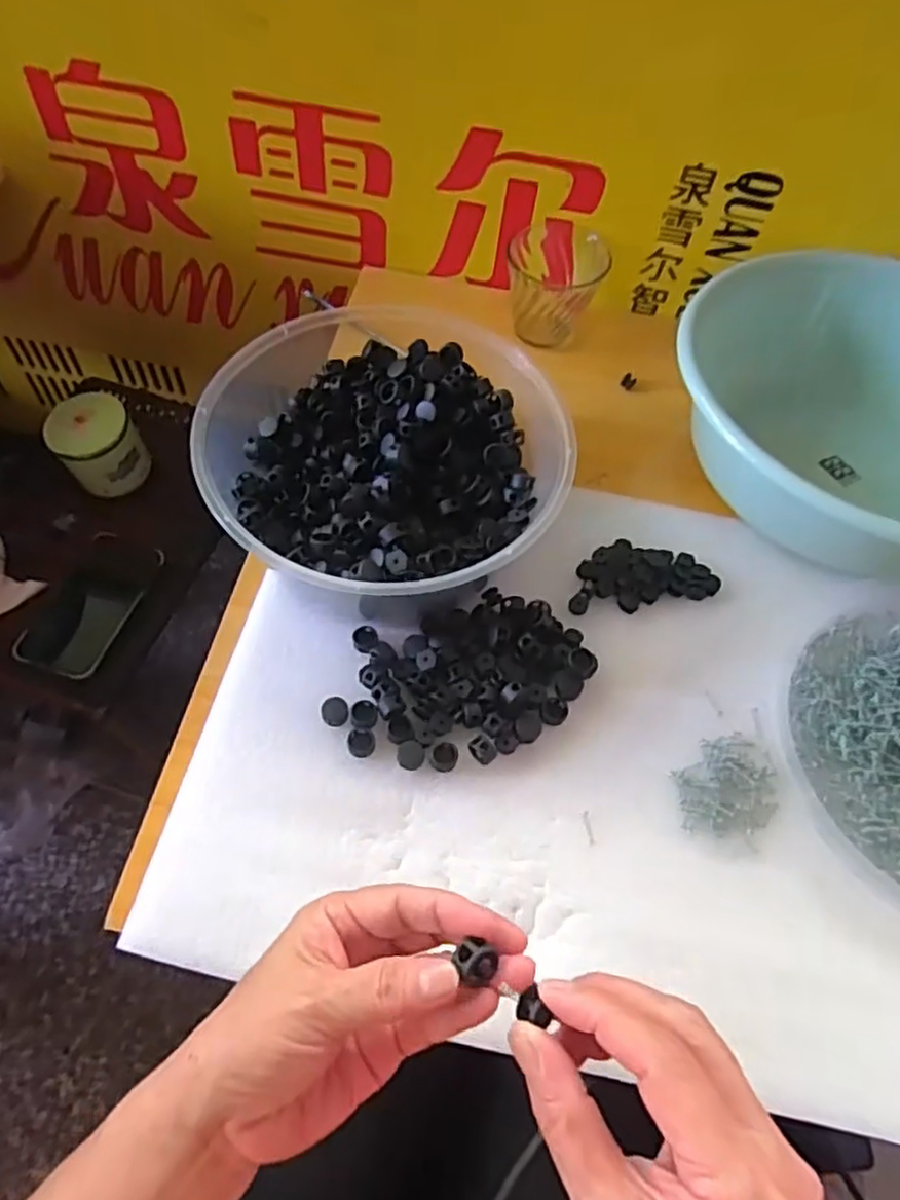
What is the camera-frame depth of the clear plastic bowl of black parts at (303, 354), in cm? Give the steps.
Opposite edges: (188, 446), (576, 446)
Physical span across the line of sight ~ 27.6 cm
Span in the image = 576 - 188 = 388 px
Focal length ~ 700 px
Depth = focal length * physical span / span in the image = 700 * 27.6 / 388 = 49.8 cm
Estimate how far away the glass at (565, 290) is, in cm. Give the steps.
Opposite edges: (556, 219), (556, 348)
Physical span across the line of sight ~ 11.6 cm
Span in the image = 348 - 219 = 129 px
Depth = focal length * physical span / span in the image = 700 * 11.6 / 129 = 62.9 cm
